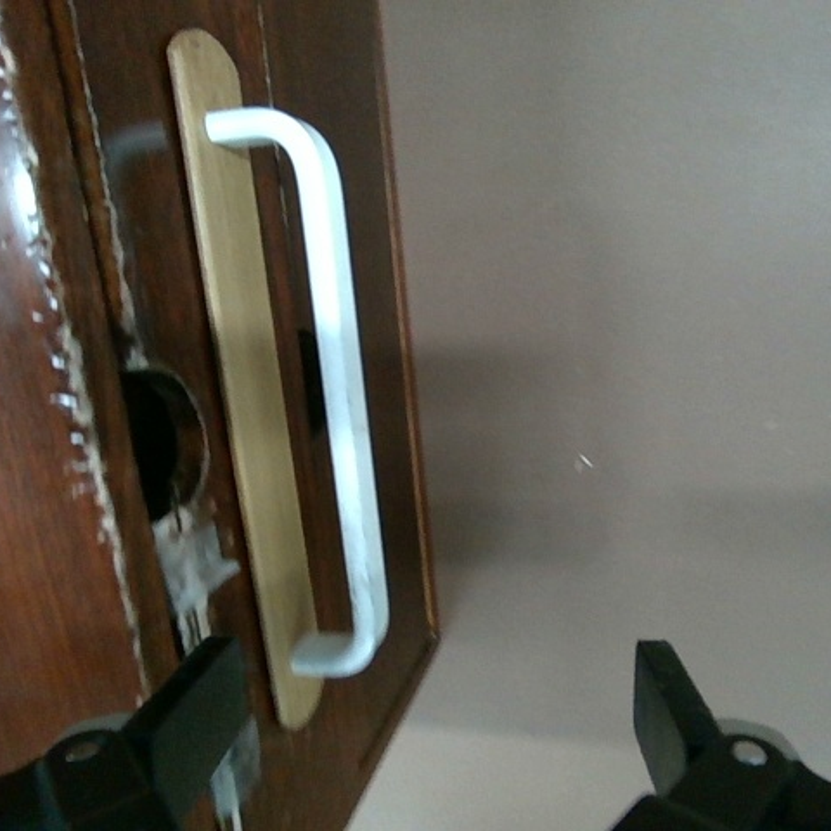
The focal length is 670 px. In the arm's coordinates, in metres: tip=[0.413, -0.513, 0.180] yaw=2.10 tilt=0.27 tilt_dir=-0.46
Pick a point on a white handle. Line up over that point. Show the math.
White handle: at (326, 653)
Going straight down, the gripper lands at: (541, 462)
Gap right in the image ≈ -0.046 m
Gap up in the image ≈ -0.018 m
Image right, in the arm's axes = (cos(yaw), sin(yaw)) = (cos(2.10), sin(2.10)) = (-0.505, 0.863)
Image up, in the arm's axes = (-sin(yaw), cos(yaw)) = (-0.863, -0.505)
Move = gap right × image right + gap up × image up = -0.046 × (-0.505, 0.863) + (-0.018) × (-0.863, -0.505) = (0.039, -0.031) m
Target = tip + move = (0.413, -0.513) + (0.039, -0.031) = (0.452, -0.544) m
Length of the move = √(0.039² + (-0.031)²) = 0.050 m
Lined up before moving (within 0.02 m)? 0.050 ≥ 0.02, so no
